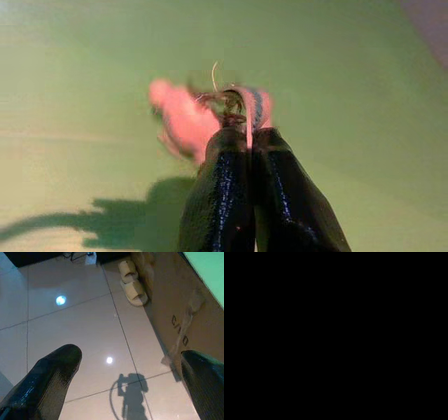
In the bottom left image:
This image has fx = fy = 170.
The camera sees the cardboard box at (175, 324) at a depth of 554 millimetres.
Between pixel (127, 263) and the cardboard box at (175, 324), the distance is 580 millimetres.
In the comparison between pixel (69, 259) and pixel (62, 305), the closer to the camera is pixel (62, 305).
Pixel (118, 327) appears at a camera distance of 872 millimetres.
